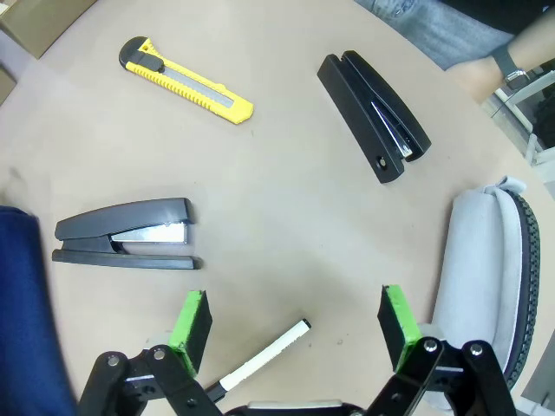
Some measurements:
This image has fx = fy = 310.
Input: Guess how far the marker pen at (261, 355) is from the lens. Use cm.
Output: 23.5
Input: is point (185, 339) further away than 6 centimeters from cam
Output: Yes.
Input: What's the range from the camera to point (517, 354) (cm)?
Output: 17.4
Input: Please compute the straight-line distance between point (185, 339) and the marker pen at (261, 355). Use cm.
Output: 15.4
